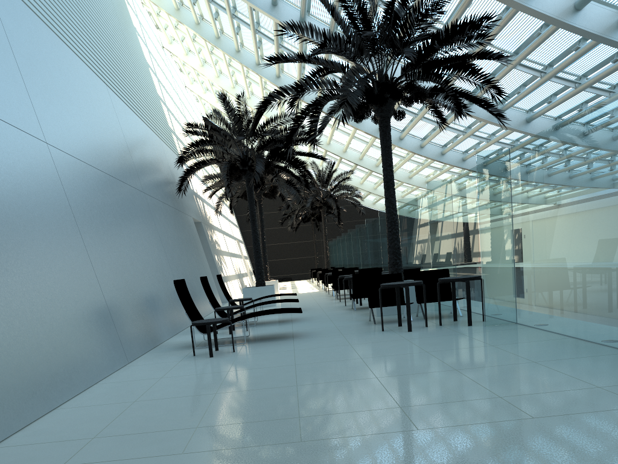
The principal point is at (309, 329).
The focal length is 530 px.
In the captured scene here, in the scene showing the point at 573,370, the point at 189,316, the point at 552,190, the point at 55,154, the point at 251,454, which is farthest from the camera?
the point at 189,316

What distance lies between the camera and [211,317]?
14.5 meters

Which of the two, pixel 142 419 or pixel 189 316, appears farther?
pixel 189 316

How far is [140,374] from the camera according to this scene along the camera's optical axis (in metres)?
6.76

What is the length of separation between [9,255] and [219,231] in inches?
825

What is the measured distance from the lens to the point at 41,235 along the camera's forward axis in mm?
6247

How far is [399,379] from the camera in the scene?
520 centimetres

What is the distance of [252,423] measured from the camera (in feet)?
13.7

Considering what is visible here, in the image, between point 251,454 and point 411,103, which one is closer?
point 251,454

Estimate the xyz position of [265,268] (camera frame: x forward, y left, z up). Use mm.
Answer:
(22676, 1860, 2646)

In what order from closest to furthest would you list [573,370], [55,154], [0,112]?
[573,370] < [0,112] < [55,154]

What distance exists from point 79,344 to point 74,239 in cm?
172

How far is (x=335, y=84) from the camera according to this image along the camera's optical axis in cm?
1091

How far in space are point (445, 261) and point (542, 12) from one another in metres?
5.17

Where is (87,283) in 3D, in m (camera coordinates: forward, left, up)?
(7.18, 3.02, 0.63)

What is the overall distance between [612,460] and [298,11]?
16730 millimetres

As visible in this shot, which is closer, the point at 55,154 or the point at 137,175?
the point at 55,154

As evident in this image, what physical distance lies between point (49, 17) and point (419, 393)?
9615 millimetres

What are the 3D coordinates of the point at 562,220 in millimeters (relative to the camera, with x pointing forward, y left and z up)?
(6580, -3166, 1372)

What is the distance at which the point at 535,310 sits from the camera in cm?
755

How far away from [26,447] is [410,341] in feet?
16.4

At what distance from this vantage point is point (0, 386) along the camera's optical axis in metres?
4.53

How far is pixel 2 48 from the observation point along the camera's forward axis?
22.5 feet
